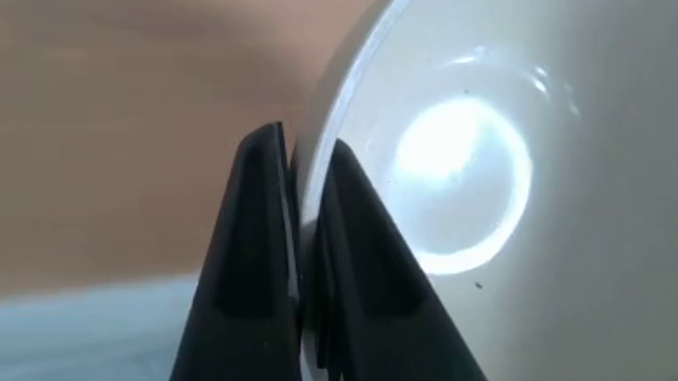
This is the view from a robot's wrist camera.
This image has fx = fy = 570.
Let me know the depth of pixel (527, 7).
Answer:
15.2 cm
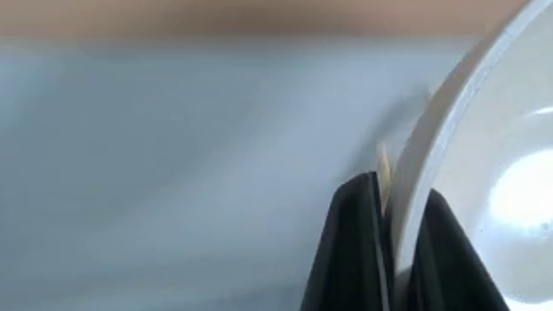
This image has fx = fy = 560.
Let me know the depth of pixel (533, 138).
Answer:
15.5 cm
